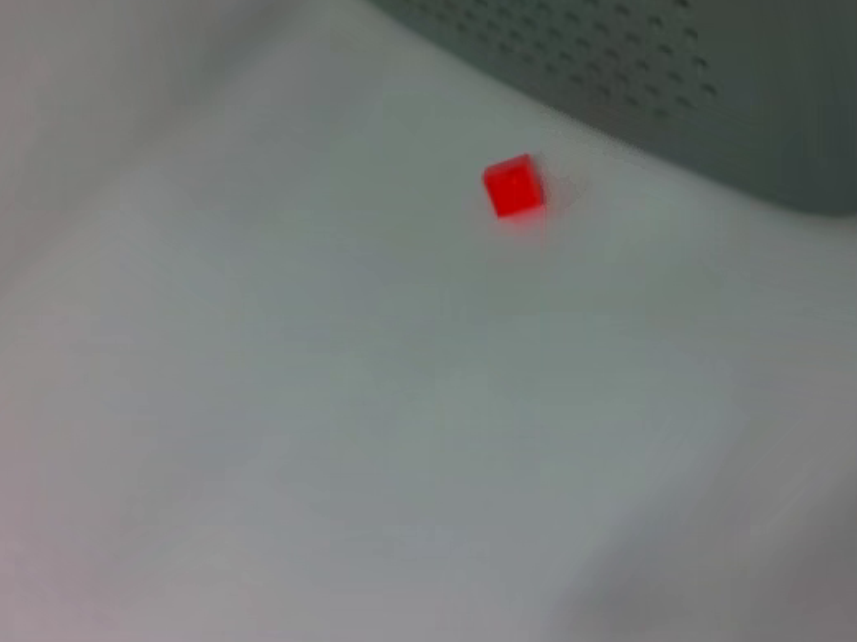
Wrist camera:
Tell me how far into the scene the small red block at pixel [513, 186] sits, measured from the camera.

roughly 32.2 centimetres

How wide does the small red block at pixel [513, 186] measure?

roughly 1.7 centimetres

